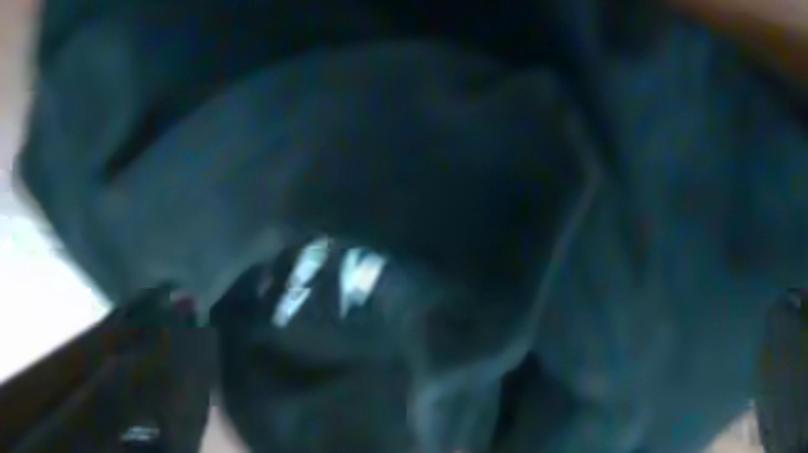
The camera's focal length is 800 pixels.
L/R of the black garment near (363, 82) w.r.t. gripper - left
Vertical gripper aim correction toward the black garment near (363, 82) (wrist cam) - up
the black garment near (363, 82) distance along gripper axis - 7.2cm
